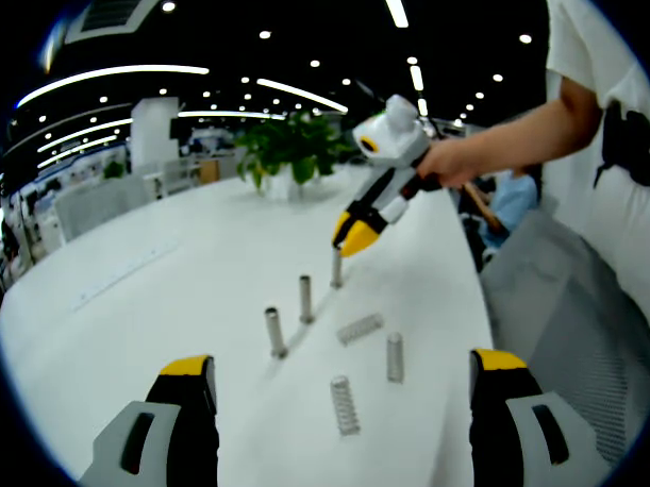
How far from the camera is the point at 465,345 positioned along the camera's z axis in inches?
7.82

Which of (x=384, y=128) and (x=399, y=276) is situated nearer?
(x=384, y=128)

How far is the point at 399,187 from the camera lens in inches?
9.43

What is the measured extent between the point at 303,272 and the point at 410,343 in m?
0.187

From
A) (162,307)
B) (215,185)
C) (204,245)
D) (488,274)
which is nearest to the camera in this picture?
(162,307)

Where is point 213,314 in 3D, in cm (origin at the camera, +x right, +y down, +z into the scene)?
(-13.9, 8.5, 24.4)

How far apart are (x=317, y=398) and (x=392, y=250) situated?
1.020 feet

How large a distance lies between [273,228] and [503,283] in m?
0.465

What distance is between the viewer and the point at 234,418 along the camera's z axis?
13.1 cm

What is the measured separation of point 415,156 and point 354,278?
188 millimetres

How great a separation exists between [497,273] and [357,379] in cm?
28.5

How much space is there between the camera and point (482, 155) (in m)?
0.210

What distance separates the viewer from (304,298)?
0.757 ft

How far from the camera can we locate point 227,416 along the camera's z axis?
0.131 metres

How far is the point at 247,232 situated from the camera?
0.476 meters

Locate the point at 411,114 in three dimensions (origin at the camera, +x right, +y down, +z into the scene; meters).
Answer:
(0.092, -0.144, 0.206)

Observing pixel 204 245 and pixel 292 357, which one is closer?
pixel 292 357

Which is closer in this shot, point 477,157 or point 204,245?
point 477,157

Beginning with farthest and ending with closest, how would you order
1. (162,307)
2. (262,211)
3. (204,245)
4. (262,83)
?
1. (262,83)
2. (262,211)
3. (204,245)
4. (162,307)

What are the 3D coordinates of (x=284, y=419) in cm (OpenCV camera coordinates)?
(-3.5, 13.8, 13.7)

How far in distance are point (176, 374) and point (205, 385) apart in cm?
1.4

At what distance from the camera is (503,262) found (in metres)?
0.284

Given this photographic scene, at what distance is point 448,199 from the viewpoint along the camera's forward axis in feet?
2.958
